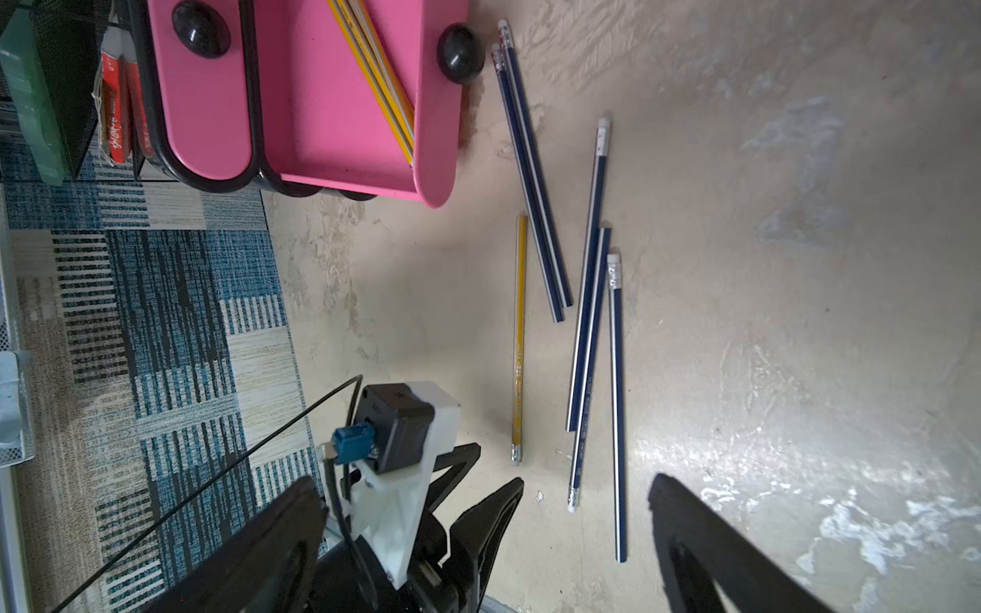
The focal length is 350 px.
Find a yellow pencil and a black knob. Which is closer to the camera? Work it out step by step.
Yellow pencil: at (522, 220), depth ≈ 25.5 cm
Black knob: at (458, 47), depth ≈ 21.2 cm
Compare the depths: 21.2 < 25.5
Closer to the camera: black knob
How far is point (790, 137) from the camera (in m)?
0.149
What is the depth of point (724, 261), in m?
0.172
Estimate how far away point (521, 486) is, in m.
0.250
